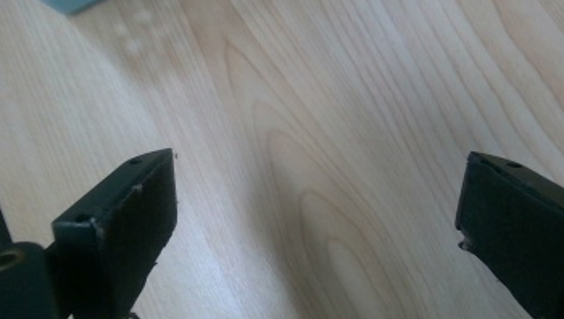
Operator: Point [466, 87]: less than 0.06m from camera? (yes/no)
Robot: No.
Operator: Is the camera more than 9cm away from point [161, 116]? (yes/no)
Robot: Yes.
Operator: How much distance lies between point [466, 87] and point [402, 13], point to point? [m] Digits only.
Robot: 0.044
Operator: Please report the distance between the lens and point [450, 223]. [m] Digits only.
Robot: 0.143
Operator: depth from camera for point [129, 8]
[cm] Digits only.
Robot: 16.6
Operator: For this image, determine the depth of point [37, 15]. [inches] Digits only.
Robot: 6.7
